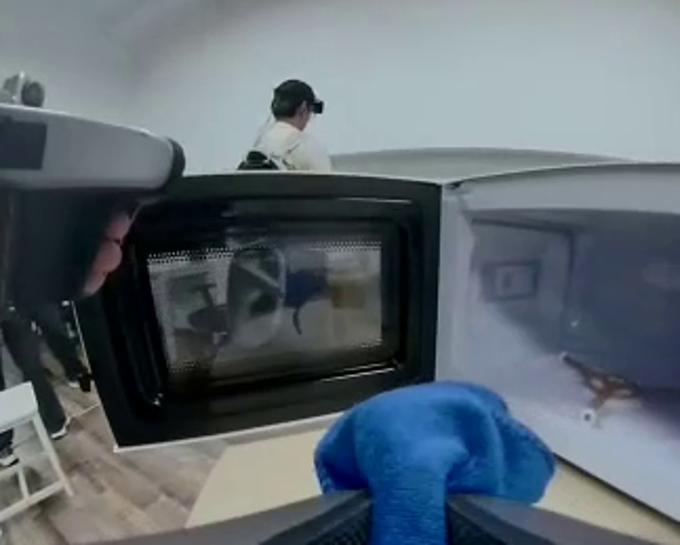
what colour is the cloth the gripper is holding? bright blue
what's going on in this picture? A gripper holds a blue cloth in front of an open microwave, with a person in a dark cap in the background.
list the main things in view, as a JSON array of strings ["open microwave", "cloth", "gripper jaws", "person in a cap", "white step stool", "wood-look floor", "table"]
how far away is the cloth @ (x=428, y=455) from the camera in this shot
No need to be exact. 0.09 metres
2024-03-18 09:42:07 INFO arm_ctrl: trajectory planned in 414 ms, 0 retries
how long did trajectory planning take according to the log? Trajectory planning took 414 ms.
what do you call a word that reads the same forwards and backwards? It's called a palindrome.
